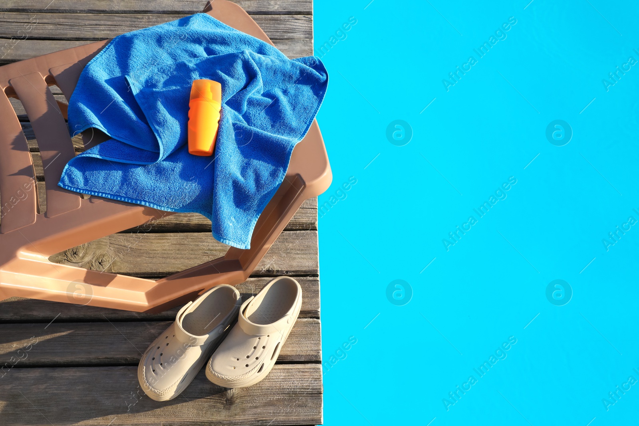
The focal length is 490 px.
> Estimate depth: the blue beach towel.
91.0 cm or so.
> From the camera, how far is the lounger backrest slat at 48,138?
91.9 cm from the camera.
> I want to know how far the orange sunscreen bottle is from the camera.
Around 91.5 cm.
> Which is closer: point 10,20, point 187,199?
It's point 187,199.
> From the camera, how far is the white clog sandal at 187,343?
It's about 100.8 cm away.
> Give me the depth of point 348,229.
I'd estimate 151.1 cm.
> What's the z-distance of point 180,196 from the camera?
About 90.0 cm from the camera.
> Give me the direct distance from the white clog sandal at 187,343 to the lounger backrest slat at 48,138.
47.8 cm
